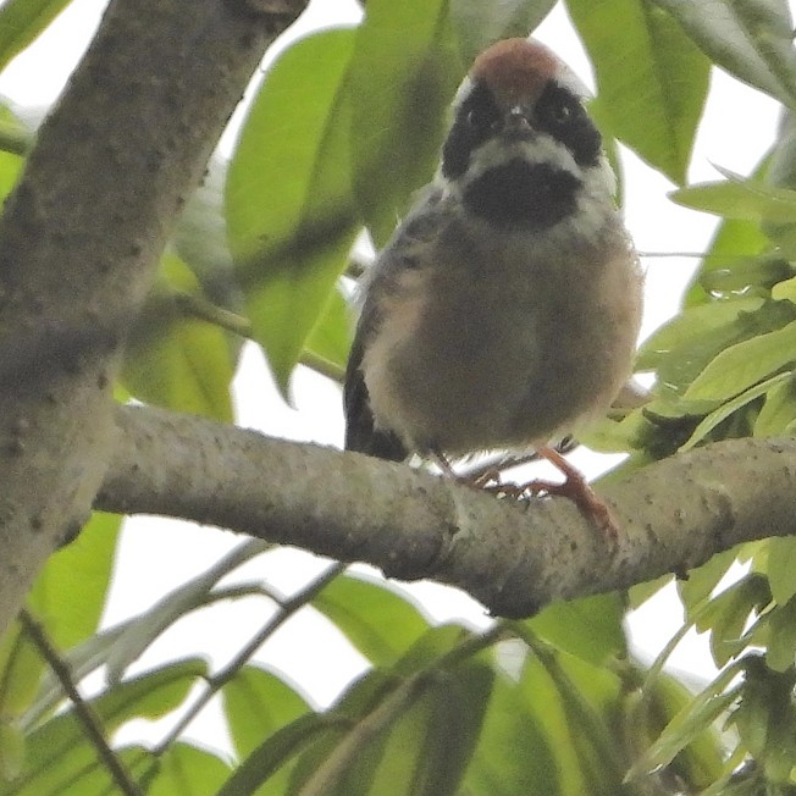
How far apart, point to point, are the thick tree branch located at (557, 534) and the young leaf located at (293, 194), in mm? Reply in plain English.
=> The estimated distance from the young leaf located at (293, 194) to the thick tree branch located at (557, 534) is 76 mm.
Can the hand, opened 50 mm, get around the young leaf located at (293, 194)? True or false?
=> true
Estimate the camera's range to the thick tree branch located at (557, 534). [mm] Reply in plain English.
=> From the lens, the thick tree branch located at (557, 534) is about 422 mm away.
